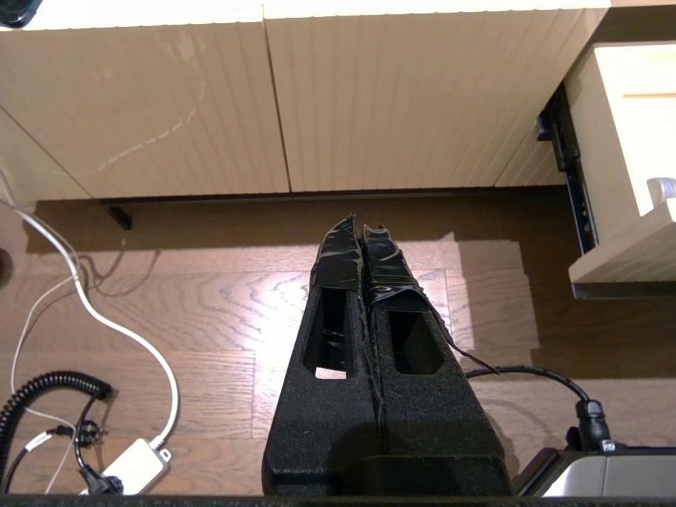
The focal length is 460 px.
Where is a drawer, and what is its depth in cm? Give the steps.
Pixel: (664, 97)
Opposite edges: (663, 44), (668, 281)
Size in pixels = √((668 − 663)² + (281 − 44)²) = 237 px
Actual size ≈ 23.6 cm
Distance from the camera = focal length × actual size / size in pixels = 460 × 23.6 / 237 = 45.8 cm
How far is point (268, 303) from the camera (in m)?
0.790
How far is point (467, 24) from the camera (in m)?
0.414
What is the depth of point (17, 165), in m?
0.625
